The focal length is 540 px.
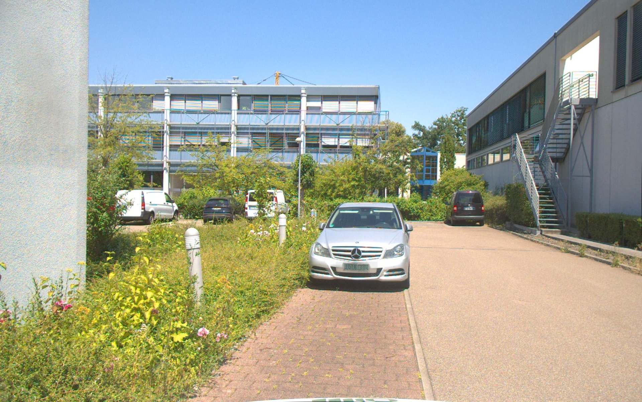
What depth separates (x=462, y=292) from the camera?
30.0 ft

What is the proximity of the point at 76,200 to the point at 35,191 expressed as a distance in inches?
45.0

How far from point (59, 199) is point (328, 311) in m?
5.52

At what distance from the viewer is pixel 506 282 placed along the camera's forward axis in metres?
10.3

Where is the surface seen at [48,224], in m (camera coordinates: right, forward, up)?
(-4.89, 9.52, -0.44)

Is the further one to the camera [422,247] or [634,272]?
[422,247]

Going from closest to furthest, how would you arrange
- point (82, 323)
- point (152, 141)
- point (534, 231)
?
point (82, 323), point (534, 231), point (152, 141)

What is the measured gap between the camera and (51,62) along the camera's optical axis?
951 centimetres

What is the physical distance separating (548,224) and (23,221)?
20907 mm

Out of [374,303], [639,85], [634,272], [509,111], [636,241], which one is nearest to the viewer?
[374,303]

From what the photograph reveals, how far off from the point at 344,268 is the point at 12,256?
5368mm

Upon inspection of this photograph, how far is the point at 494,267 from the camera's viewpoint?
12.4 m

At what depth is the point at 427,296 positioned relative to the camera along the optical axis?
28.3 ft

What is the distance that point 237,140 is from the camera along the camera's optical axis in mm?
38096

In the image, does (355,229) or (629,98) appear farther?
(629,98)

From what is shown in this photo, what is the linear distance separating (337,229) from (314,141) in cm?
4225

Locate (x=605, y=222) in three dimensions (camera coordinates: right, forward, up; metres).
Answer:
(9.24, 17.86, -0.78)

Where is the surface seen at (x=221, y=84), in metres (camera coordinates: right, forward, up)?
(-10.55, 54.44, 10.87)

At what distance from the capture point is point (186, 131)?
47259 millimetres

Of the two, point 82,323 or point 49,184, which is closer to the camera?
point 82,323

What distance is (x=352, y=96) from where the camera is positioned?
150 ft

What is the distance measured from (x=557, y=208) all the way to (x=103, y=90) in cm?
3148

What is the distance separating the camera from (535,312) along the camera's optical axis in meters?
7.61
